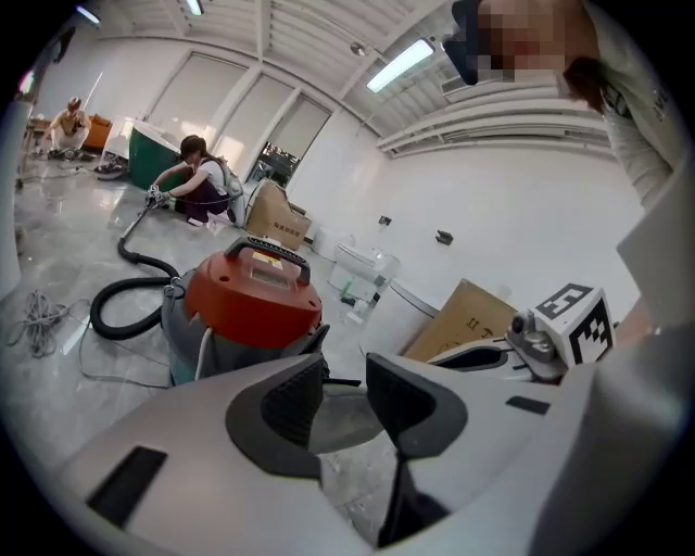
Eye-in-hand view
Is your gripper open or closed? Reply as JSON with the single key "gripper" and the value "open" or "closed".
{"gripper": "open"}
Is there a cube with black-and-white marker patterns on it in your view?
Yes, there is one on the right side.
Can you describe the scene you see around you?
I'm in a bright room with white walls, a shiny grey floor and strip lights overhead, and it looks like cleaning work is under way. Two people are low to the floor in the background, and a third person is close by at the upper right. Cardboard boxes, cables and other items are standing or lying around the room.
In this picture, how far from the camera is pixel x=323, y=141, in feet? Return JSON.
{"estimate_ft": 8.4}
